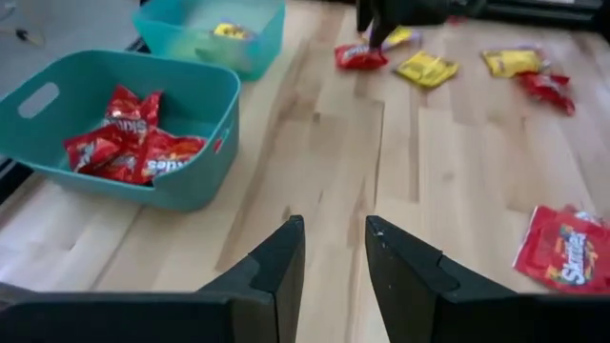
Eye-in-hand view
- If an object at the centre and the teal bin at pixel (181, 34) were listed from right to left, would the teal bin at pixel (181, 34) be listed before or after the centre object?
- after
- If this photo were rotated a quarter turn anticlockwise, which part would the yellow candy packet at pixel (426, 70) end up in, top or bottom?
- top
